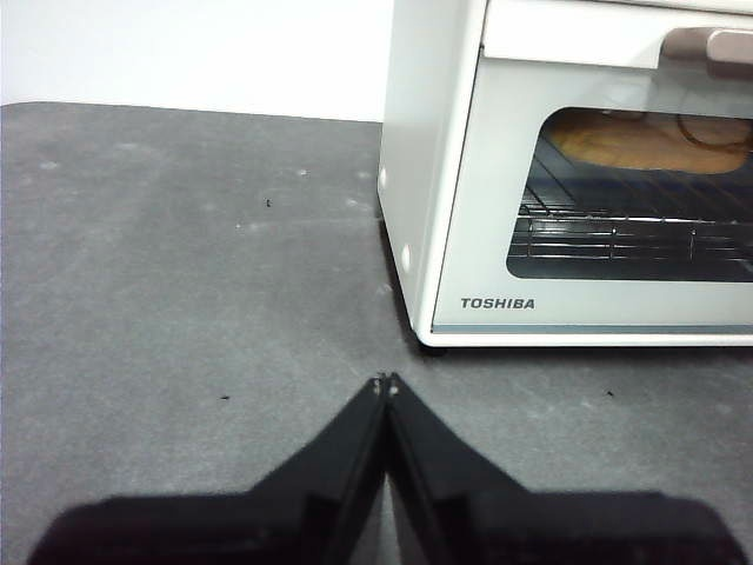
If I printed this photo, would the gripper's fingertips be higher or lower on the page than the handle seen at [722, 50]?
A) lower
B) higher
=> A) lower
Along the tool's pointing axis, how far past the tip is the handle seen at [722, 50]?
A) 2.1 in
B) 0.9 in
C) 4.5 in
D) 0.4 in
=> C) 4.5 in
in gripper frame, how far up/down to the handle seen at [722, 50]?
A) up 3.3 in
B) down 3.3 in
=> A) up 3.3 in
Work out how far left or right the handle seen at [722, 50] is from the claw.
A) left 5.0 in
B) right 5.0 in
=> B) right 5.0 in
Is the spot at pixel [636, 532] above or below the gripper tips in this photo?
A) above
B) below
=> B) below
